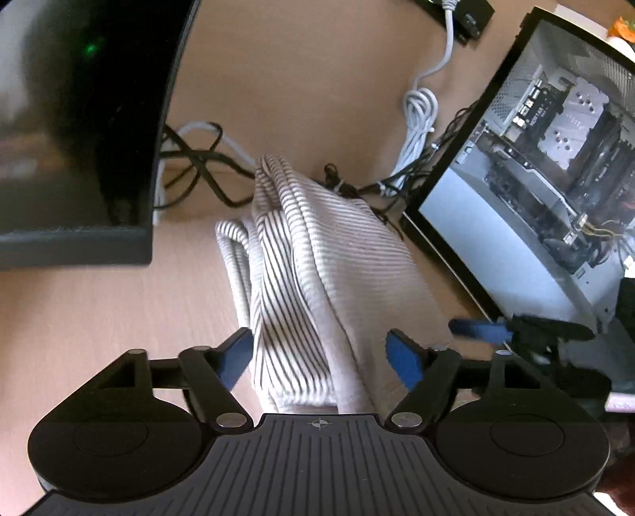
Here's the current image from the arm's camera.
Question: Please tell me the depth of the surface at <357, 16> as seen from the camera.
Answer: Around 0.23 m.

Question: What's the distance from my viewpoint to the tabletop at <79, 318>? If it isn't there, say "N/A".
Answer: Around 0.14 m.

